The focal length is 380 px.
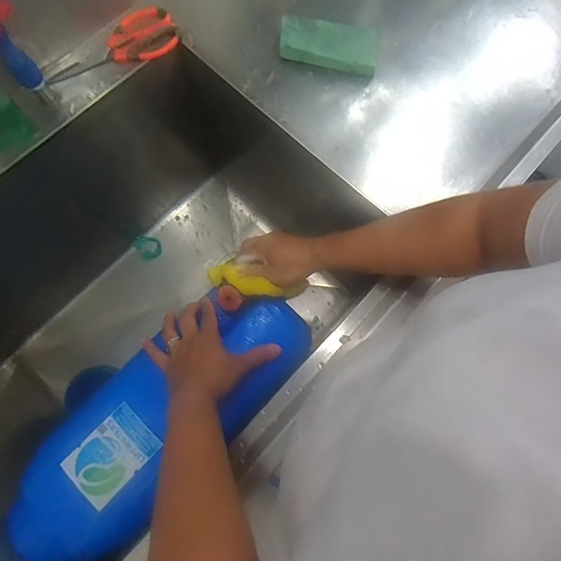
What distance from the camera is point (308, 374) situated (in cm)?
44.6

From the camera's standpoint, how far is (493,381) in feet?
0.578

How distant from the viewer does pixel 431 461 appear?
176 mm

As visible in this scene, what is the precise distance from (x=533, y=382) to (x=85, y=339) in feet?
2.839

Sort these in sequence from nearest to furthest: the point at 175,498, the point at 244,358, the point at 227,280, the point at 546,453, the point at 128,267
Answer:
the point at 546,453 < the point at 175,498 < the point at 244,358 < the point at 227,280 < the point at 128,267

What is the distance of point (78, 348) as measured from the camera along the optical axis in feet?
2.755

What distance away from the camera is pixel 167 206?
917 millimetres

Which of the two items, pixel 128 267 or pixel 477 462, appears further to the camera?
pixel 128 267

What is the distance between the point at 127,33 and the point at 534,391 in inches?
26.14

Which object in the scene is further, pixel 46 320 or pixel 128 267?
pixel 128 267

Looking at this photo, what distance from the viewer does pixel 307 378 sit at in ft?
1.456

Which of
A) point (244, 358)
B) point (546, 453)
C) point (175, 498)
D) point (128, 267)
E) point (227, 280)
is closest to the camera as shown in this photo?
point (546, 453)

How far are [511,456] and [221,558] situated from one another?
209 mm

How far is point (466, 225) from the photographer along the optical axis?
0.368 meters

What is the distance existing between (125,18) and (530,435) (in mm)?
680

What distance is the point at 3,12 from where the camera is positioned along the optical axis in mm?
395

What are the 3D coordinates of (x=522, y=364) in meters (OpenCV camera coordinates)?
(0.109, 0.038, 0.172)

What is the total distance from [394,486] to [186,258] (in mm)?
774

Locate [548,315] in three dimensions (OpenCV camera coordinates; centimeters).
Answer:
(12.4, 1.6, 17.5)

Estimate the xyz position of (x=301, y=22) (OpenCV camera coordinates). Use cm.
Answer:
(3.0, -37.1, 54.0)

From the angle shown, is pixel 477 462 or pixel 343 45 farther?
pixel 343 45

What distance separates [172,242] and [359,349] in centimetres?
64.9

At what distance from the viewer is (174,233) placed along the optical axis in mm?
899
